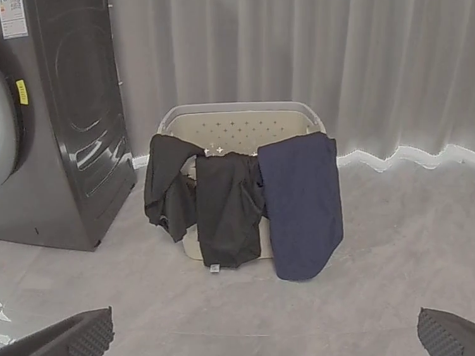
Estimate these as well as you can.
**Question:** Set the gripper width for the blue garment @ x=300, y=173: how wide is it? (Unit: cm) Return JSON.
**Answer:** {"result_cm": 16.6}

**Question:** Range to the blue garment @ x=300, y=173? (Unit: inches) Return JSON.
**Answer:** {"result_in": 27.1}

